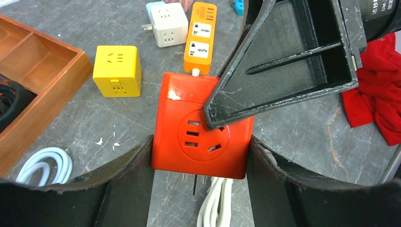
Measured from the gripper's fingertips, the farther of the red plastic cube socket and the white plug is the white plug.
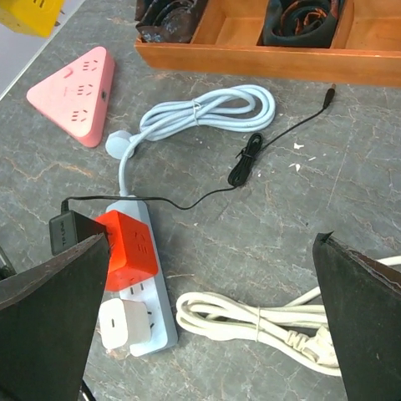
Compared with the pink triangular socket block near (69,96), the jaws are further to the right in the image.
